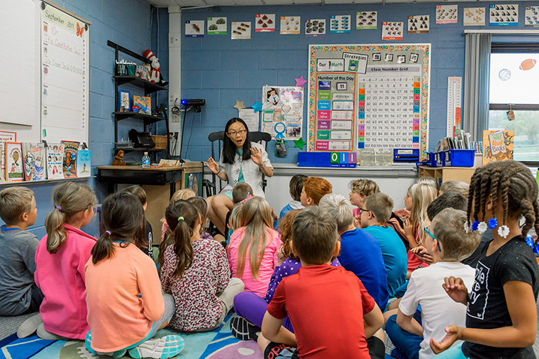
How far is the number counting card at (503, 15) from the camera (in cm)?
454.3
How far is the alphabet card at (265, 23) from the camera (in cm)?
481.2
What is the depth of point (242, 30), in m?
4.855
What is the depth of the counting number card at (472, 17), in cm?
457.4
